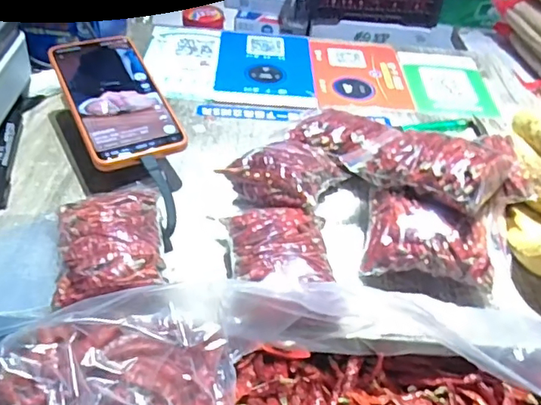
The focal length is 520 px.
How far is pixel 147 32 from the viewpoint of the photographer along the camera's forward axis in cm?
68.2

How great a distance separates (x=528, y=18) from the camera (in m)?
0.81

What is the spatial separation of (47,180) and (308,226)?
0.801 ft

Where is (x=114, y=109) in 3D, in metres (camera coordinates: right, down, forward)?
(-0.137, -0.081, 0.455)

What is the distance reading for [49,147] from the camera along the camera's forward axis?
0.50m

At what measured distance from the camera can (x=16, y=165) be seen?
47.6cm

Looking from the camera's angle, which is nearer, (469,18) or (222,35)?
(222,35)

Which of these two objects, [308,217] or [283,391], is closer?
[283,391]

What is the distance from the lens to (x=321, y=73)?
64.4cm

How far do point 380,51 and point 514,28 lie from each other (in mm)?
282

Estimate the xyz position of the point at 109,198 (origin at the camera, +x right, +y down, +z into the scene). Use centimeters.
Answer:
(-12.3, -0.3, 39.7)

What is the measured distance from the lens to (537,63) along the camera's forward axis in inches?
31.39

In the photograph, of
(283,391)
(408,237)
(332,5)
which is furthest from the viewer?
(332,5)

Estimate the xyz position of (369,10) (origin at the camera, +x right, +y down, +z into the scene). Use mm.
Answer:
(314, -609, 1648)

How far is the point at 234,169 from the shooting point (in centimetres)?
42.1

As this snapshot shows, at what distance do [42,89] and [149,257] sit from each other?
291 millimetres

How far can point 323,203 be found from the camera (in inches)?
18.73

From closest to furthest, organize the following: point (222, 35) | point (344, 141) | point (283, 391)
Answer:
point (283, 391), point (344, 141), point (222, 35)

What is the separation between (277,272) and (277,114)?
263mm

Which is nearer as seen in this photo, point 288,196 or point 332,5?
point 288,196

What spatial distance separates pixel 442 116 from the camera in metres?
0.60

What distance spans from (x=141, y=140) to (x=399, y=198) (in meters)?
0.22

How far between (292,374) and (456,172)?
0.19 metres
